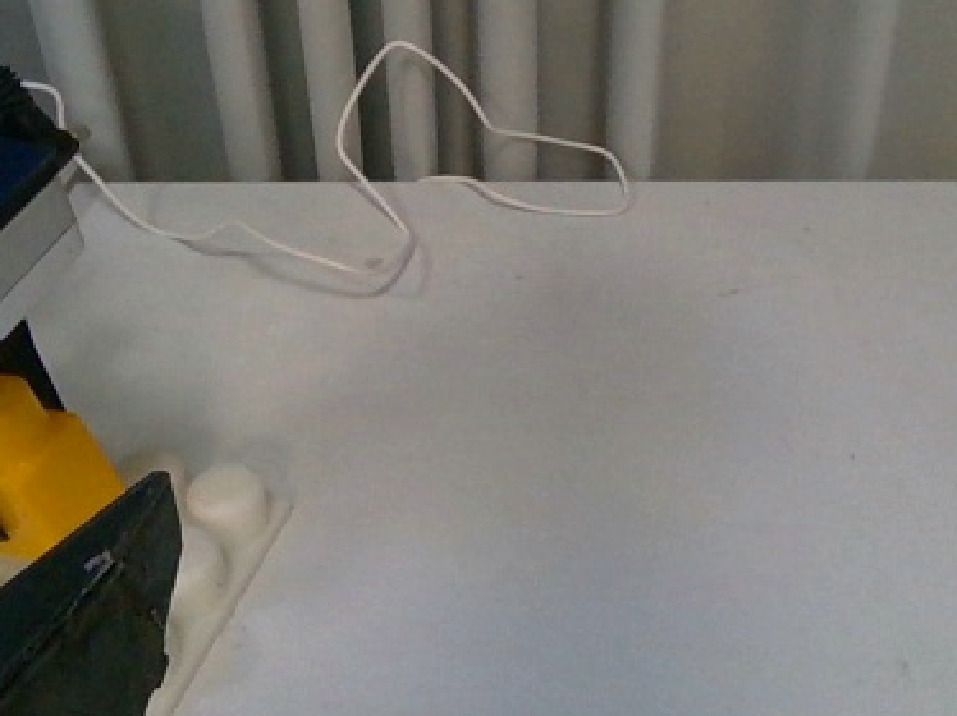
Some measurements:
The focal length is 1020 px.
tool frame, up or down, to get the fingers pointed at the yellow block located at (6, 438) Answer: down
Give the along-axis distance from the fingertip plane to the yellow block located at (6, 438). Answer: 14.4 centimeters
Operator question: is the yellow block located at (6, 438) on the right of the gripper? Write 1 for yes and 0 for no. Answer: 0
